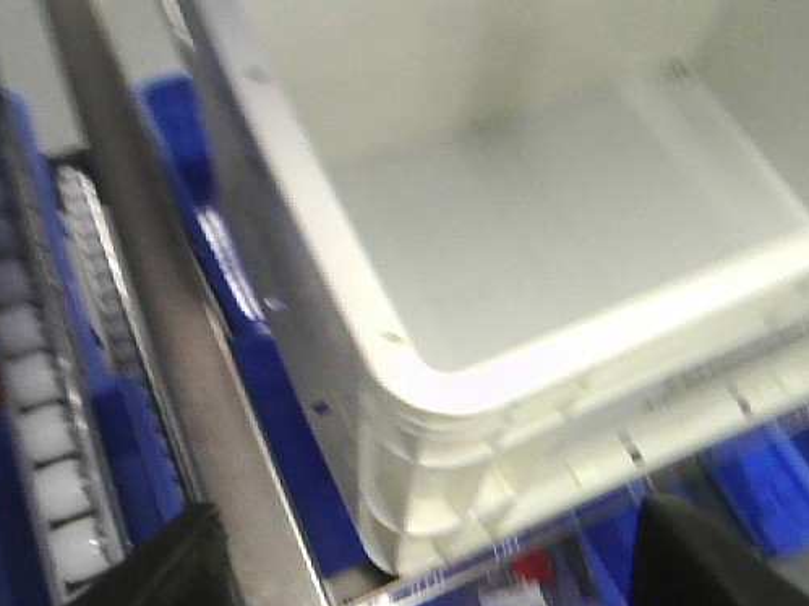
I need to center on the bin seen at [581, 243]. Shift left or right? Tell me briefly.
In this image, the bin seen at [581, 243] sits on the gripper's right.

Question for the scene: gripper goes 0.6 metres ahead in its facing direction — is the bin seen at [581, 243] still beyond it? (yes/no)
no

